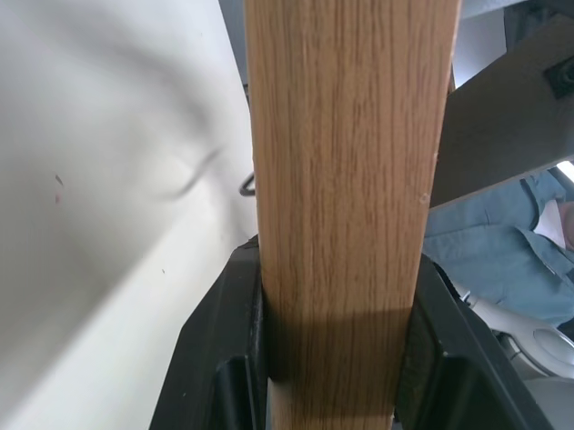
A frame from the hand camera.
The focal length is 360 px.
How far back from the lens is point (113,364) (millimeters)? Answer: 190
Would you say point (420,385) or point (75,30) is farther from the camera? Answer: point (75,30)
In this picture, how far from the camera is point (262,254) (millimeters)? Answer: 67
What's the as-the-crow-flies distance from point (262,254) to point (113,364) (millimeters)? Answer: 168
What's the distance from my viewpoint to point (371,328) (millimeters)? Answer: 68
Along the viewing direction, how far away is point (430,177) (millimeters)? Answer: 59
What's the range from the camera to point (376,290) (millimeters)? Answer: 65
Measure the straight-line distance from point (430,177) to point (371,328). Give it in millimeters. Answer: 30
